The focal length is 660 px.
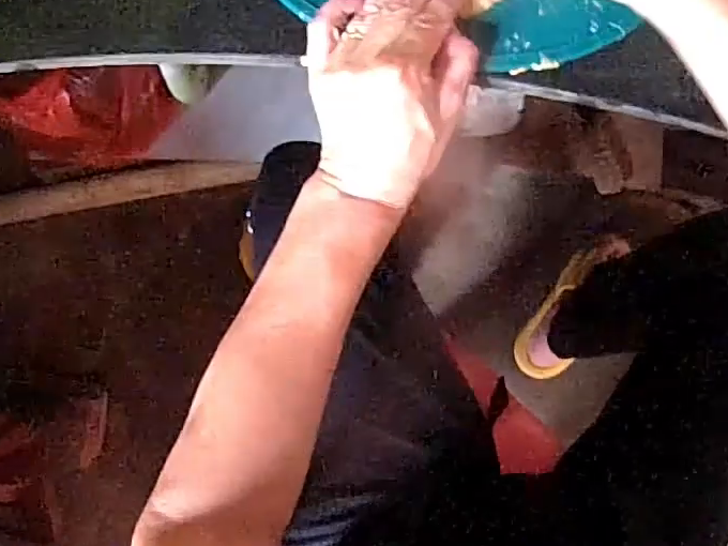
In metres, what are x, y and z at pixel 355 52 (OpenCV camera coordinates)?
(-0.006, -0.121, 0.347)

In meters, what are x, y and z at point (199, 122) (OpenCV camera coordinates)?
(-0.206, -0.192, 0.796)

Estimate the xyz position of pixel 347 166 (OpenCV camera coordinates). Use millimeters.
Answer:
(-10, -60, 368)

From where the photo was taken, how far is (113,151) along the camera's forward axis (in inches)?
30.53

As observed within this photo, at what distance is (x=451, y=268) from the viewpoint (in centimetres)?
101.9

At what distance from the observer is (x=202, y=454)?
0.33 m

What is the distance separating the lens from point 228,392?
33.9 centimetres

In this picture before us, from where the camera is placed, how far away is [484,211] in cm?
101.9

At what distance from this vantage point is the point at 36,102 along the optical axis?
0.64 meters

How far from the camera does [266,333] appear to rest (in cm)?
34.8

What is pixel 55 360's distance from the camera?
872 millimetres

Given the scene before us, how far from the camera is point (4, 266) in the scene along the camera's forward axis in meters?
0.83
